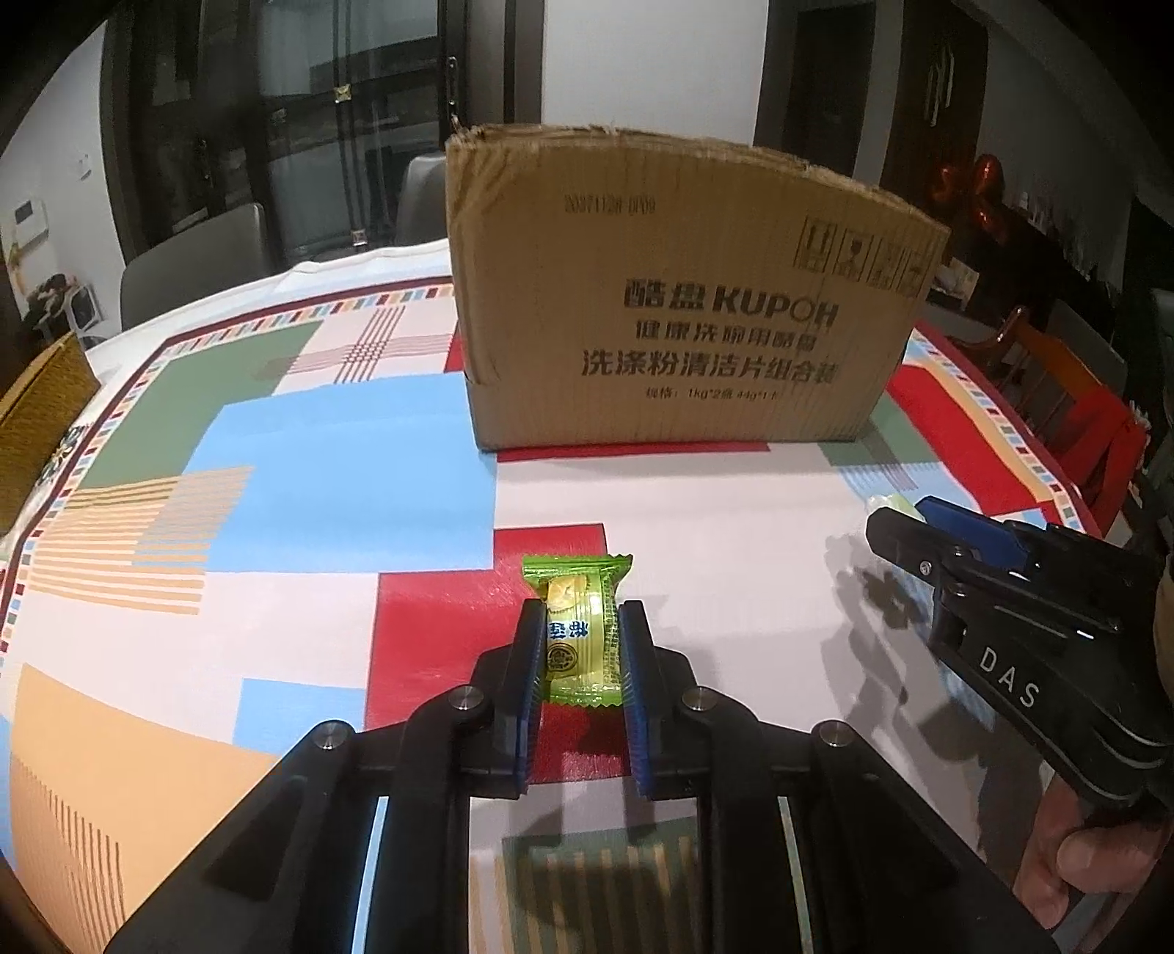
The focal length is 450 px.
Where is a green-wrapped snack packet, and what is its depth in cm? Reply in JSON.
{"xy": [577, 588], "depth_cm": 11.6}
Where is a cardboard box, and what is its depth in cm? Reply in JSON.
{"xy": [646, 286], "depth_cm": 16.3}
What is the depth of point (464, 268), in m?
0.152
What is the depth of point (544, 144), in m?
0.116
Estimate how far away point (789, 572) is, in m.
0.184
